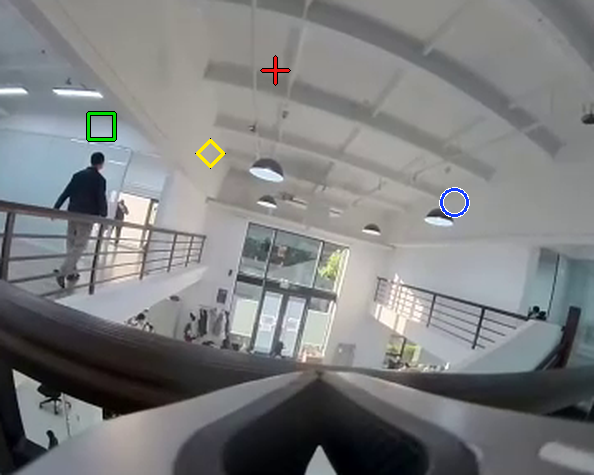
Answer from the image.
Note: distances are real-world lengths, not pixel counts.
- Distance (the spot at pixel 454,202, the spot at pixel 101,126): 7.4 m.
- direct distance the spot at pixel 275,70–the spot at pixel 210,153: 2.6 m.
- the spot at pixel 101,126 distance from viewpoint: 4.2 m.
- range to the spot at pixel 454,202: 4.8 m.
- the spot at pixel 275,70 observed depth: 3.3 m.
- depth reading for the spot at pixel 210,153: 5.3 m.
